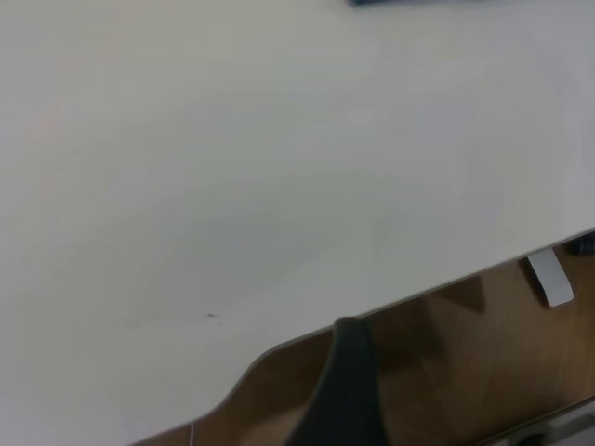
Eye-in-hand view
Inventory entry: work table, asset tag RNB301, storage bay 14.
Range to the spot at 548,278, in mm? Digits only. 1491
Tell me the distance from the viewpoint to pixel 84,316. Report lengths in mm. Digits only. 371
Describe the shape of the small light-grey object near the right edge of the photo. It is a narrow, roughly rectangular bar.
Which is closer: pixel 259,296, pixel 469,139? pixel 259,296
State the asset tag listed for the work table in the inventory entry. RNB301
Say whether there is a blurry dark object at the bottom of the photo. Yes, a blurry dark object rises from the bottom edge.
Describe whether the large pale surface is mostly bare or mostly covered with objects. Mostly bare
